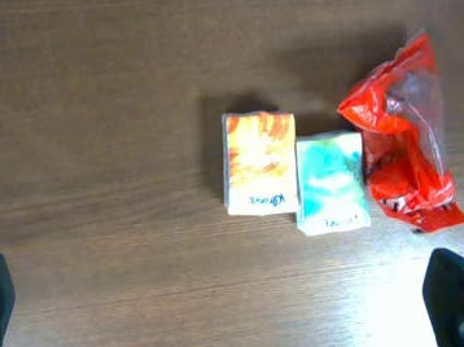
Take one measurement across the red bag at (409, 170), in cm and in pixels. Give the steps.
Actual size ≈ 13.2 cm
Edges: (381, 65), (426, 231)
Size in pixels = √((426 − 381)² + (231 − 65)²) = 172 px
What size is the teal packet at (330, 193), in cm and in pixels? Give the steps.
Actual size ≈ 7.5 cm
Edges: (324, 133), (334, 231)
Size in pixels = √((334 − 324)² + (231 − 133)²) = 99 px
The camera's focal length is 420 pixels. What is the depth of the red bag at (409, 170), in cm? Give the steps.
Depth = focal length × actual size / size in pixels = 420 × 13.2 / 172 = 32.2 cm
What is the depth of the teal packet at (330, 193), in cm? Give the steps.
Depth = focal length × actual size / size in pixels = 420 × 7.5 / 99 = 31.8 cm
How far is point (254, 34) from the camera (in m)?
0.34
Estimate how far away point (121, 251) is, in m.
0.33
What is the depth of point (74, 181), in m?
0.33
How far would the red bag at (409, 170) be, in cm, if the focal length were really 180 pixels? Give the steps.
Depth = focal length × actual size / size in pixels = 180 × 13.2 / 172 = 13.8 cm
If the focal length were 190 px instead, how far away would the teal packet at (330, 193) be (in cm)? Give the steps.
Depth = focal length × actual size / size in pixels = 190 × 7.5 / 99 = 14.4 cm
